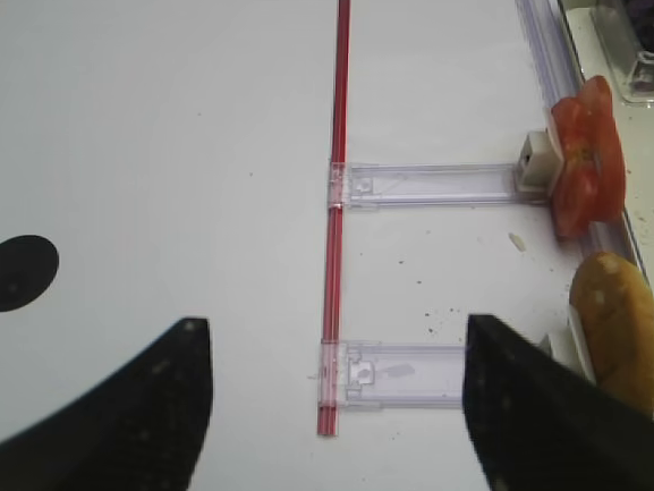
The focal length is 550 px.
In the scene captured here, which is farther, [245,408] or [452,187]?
[452,187]

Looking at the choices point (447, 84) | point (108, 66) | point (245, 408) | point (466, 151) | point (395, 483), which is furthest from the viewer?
point (108, 66)

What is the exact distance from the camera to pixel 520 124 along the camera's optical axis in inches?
16.54

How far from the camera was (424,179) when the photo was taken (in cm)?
40.1

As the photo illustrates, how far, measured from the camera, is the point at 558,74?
443mm

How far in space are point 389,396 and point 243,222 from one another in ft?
0.520

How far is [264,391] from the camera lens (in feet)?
1.091

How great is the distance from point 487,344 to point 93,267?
0.343 meters

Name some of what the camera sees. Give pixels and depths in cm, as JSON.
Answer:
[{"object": "bare worktop", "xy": [176, 151], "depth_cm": 43.7}]

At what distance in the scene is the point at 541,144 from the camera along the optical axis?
0.354m

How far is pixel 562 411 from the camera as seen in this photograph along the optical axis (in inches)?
3.09

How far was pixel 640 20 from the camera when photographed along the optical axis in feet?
1.374

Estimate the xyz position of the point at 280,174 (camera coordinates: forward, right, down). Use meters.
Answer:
(0.417, -0.035, -0.054)

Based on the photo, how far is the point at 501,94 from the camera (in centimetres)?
43.7

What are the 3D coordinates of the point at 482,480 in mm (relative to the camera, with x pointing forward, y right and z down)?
(298, 82, 123)

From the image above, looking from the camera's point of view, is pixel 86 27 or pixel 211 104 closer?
pixel 211 104

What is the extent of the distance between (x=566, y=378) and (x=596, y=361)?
209mm

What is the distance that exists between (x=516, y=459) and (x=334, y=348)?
9.90 inches
